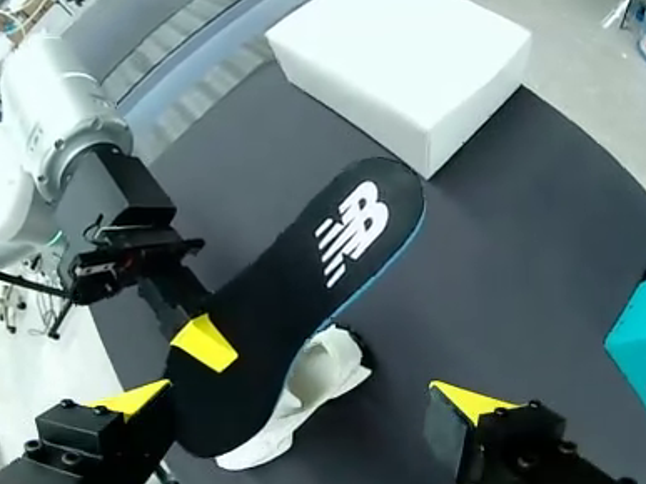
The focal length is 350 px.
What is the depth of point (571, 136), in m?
0.469
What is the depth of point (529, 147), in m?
0.491
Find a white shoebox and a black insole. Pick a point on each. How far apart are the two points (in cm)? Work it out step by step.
White shoebox: at (408, 59), depth ~ 44.2 cm
Black insole: at (368, 212), depth ~ 19.3 cm
Difference in the image plane ~ 29.7 cm
Depth difference = 44.2 - 19.3 = 24.9 cm
Straight-line distance = sqrt(difference in the image plane**2 + depth difference**2) = sqrt(29.7**2 + 24.9**2) = 38.8 cm
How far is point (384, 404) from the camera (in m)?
0.463
